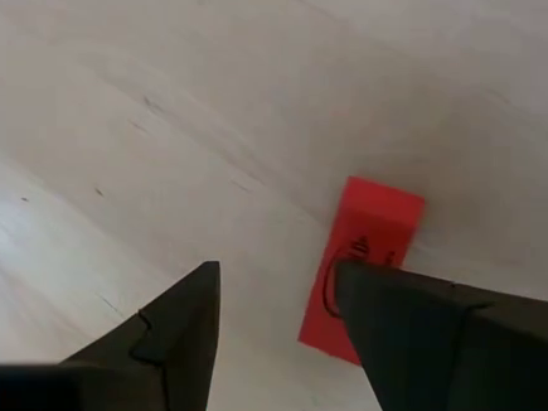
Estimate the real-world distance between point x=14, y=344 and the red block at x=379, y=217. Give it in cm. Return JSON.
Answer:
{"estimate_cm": 15.3}
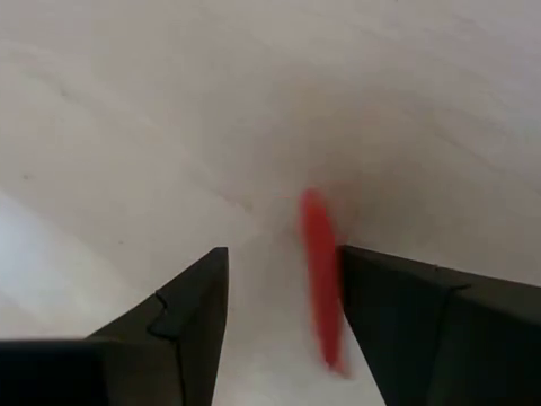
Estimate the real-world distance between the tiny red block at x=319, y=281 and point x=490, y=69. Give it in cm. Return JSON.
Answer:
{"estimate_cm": 6.9}
